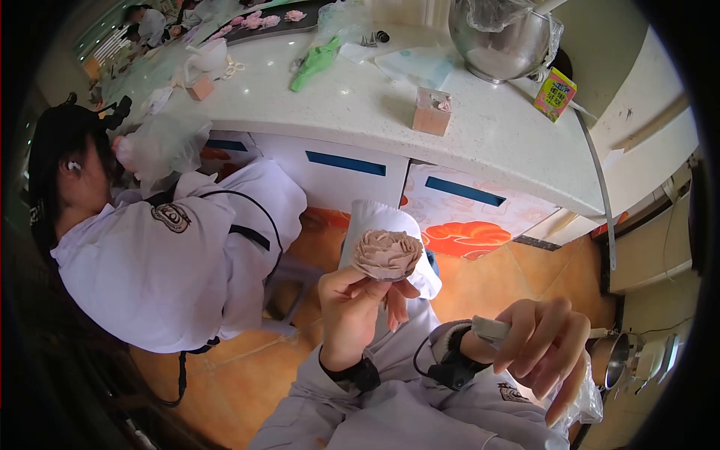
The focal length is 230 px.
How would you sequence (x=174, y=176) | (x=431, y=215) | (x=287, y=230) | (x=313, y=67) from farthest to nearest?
1. (x=431, y=215)
2. (x=287, y=230)
3. (x=313, y=67)
4. (x=174, y=176)

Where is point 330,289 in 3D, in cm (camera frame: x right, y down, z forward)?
(-2.4, 6.9, 21.8)

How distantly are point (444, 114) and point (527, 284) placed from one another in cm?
114.1

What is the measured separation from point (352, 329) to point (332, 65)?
471mm

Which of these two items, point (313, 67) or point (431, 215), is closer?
point (313, 67)

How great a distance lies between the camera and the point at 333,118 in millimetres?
344

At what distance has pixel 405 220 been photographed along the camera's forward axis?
44.0cm

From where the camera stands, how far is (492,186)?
47.4 centimetres

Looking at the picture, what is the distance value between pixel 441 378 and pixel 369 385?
126 mm

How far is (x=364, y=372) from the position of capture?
0.899ft

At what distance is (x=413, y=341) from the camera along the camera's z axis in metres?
0.41

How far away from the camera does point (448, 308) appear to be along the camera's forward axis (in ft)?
3.20

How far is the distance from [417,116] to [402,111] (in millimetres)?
51

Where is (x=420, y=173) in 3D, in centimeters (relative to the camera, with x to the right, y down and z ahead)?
(15.7, -11.0, 53.6)

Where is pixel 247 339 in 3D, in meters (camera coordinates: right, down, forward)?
(-0.515, 0.575, 0.904)

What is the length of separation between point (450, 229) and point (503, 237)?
0.20m

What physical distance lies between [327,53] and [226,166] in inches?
23.92

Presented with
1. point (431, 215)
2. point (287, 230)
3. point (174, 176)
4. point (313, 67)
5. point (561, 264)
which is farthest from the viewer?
point (561, 264)

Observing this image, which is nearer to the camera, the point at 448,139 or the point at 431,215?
the point at 448,139

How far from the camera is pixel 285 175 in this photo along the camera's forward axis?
27.52 inches

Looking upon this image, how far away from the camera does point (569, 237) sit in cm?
80.0

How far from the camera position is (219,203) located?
1.234ft
